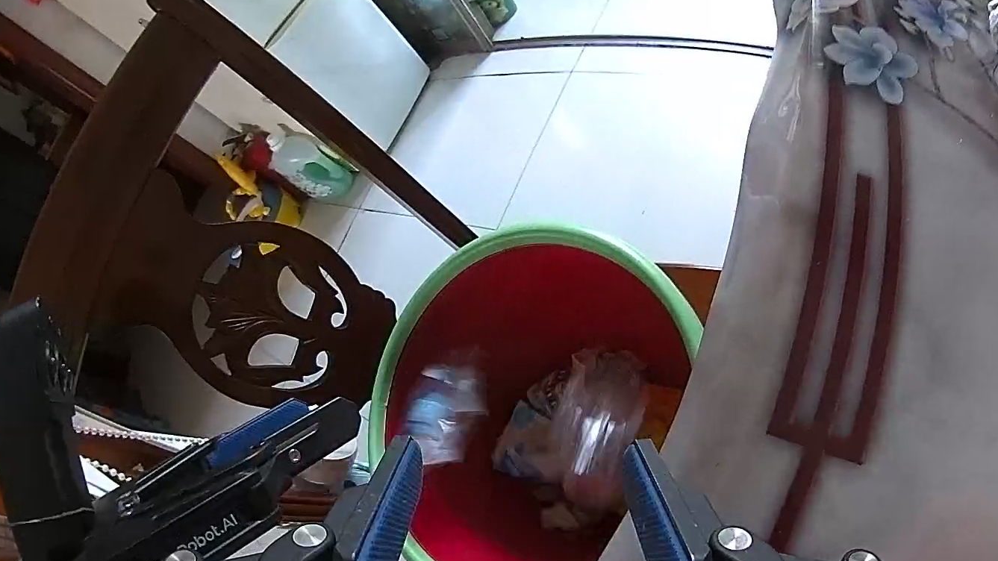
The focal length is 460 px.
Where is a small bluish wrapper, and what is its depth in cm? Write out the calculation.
Location: (448, 407)
Edge pixels: (441, 361), (447, 464)
Apparent size = √((447 − 441)² + (464 − 361)²) = 103 px
Physical size ≈ 8.8 cm
Distance = focal length × physical size / apparent size = 460 × 8.8 / 103 = 39.3 cm
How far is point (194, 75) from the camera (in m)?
0.260
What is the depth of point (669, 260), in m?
0.953
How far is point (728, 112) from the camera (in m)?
0.991
